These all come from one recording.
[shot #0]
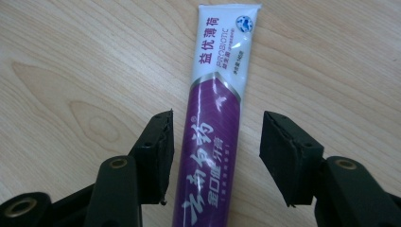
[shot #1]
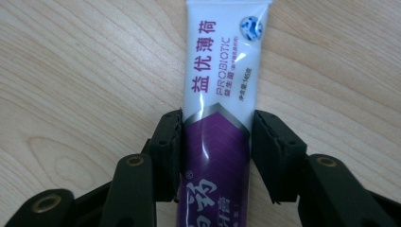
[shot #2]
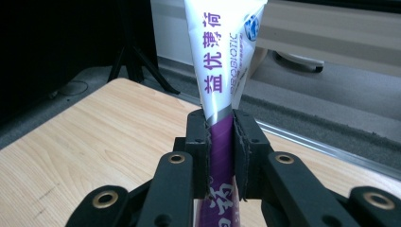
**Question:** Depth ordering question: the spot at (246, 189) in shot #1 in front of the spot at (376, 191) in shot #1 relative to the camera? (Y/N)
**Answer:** Y

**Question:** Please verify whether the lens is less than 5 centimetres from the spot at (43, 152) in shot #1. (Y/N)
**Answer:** N

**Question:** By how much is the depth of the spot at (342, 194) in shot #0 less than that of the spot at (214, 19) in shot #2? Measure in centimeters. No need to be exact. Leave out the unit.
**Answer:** 4

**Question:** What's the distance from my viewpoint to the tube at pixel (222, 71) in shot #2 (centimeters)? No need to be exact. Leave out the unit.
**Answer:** 9

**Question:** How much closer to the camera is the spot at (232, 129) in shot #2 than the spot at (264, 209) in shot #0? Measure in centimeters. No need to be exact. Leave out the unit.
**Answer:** 4

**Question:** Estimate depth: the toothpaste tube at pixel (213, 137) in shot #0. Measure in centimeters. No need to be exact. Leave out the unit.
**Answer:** 12

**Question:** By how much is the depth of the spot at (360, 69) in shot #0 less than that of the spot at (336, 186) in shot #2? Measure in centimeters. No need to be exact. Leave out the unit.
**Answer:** 16

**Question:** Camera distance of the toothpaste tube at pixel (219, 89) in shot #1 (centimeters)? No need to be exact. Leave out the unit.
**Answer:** 8

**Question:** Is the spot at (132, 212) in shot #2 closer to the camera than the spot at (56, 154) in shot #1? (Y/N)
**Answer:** Y

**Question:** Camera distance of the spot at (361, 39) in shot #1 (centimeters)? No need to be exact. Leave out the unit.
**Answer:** 12

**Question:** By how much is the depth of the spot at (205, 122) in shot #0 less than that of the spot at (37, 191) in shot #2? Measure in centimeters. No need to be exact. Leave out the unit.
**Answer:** 18

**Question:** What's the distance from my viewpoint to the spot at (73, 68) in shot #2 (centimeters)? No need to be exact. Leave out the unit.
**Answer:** 137

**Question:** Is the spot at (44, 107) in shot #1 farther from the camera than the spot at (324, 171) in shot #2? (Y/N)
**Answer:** N

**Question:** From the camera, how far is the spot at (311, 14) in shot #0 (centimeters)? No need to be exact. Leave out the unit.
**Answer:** 16

